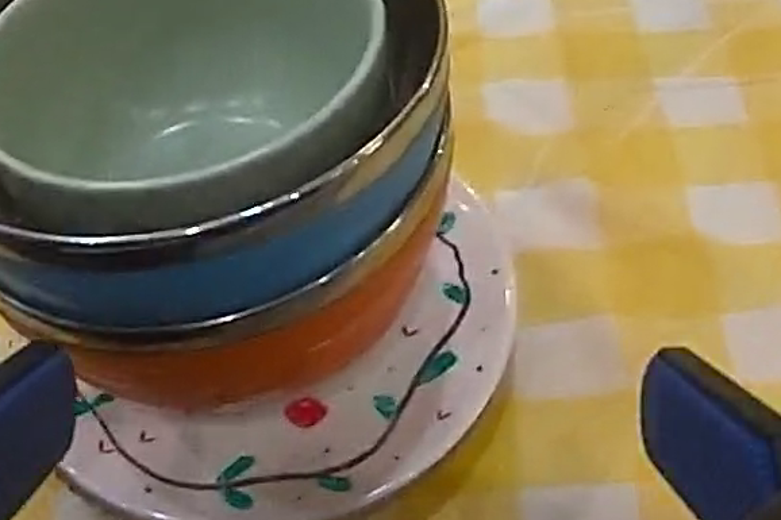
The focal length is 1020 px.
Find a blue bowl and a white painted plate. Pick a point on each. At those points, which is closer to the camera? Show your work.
Blue bowl: at (230, 270), depth ~ 19.7 cm
White painted plate: at (379, 426), depth ~ 26.7 cm
Comparison: 19.7 < 26.7
Answer: blue bowl
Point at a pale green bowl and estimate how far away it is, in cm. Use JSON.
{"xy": [176, 68], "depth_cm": 26.0}
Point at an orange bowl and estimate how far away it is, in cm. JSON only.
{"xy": [270, 358], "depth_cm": 21.8}
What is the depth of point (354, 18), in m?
0.237
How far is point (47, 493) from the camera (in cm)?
27.4
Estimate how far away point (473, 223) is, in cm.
31.1
